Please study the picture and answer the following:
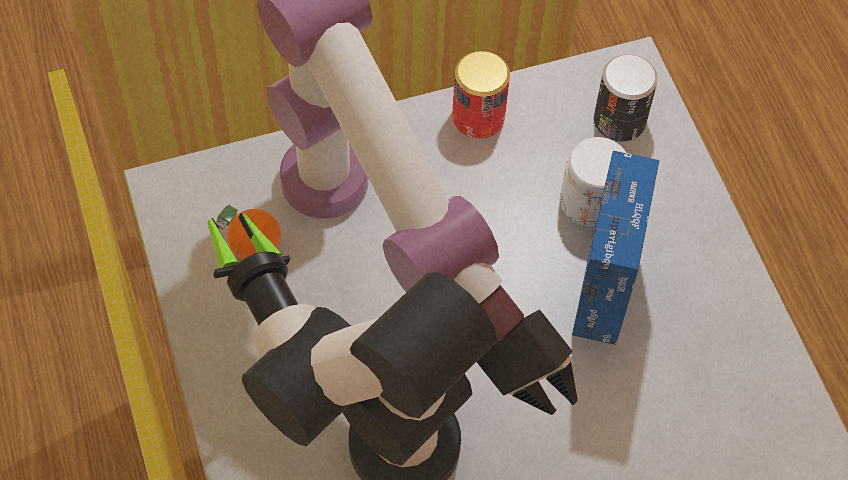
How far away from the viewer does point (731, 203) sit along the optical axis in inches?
80.86

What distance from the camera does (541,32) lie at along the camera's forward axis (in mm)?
2553

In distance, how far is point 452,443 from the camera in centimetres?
183.4

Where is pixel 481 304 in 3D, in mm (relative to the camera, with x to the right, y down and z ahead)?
(65, 73, 1699)

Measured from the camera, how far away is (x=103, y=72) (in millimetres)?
2277

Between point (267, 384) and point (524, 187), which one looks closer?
point (267, 384)

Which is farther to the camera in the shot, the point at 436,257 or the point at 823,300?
the point at 823,300

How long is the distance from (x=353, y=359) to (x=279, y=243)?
426 mm

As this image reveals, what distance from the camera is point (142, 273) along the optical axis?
2784 millimetres

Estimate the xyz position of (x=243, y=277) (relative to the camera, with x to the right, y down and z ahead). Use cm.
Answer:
(-20.3, 4.2, 170.0)

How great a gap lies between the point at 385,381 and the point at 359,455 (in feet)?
0.938

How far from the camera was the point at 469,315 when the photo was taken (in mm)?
1550

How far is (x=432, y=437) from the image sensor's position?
1.780 m

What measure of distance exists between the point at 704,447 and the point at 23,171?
1555 millimetres

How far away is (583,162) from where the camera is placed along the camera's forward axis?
6.433 feet

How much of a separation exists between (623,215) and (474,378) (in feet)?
0.954

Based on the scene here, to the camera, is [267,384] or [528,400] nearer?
[267,384]

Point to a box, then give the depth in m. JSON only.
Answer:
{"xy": [616, 247], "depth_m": 1.783}
